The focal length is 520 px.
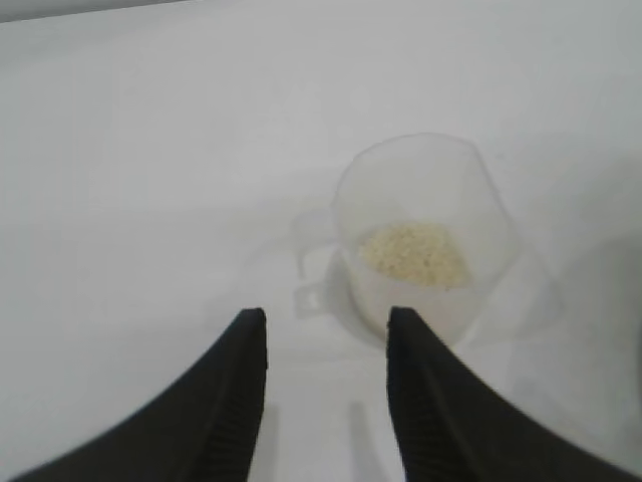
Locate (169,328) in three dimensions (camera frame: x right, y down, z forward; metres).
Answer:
(-0.078, 0.050, 0.257)

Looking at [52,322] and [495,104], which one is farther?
[495,104]

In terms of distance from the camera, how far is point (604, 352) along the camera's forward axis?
0.772ft

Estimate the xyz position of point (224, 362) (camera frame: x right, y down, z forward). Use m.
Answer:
(-0.019, 0.024, 0.094)

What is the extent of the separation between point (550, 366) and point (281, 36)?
292mm

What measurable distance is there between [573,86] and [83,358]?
0.317 m

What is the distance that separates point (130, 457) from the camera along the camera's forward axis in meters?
0.065

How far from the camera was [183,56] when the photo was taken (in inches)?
14.99

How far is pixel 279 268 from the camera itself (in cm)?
27.4

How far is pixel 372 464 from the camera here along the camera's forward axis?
21.7 cm

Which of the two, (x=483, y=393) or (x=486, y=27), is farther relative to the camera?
(x=486, y=27)

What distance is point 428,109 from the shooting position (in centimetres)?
33.1

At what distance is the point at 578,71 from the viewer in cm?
33.1

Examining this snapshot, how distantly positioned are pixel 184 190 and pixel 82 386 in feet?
0.394

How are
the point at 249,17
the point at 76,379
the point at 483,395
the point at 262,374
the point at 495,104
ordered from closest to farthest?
the point at 483,395
the point at 262,374
the point at 76,379
the point at 495,104
the point at 249,17

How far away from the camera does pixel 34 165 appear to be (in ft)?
1.062

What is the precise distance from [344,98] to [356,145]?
43 mm

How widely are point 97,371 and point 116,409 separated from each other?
0.074ft

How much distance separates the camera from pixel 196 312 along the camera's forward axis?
0.261 m

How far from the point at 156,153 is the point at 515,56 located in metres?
0.243

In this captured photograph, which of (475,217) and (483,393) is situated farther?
(475,217)

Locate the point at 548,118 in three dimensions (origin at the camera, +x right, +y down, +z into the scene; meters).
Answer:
(0.133, -0.065, 0.313)

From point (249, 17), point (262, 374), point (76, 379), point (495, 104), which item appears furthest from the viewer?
point (249, 17)
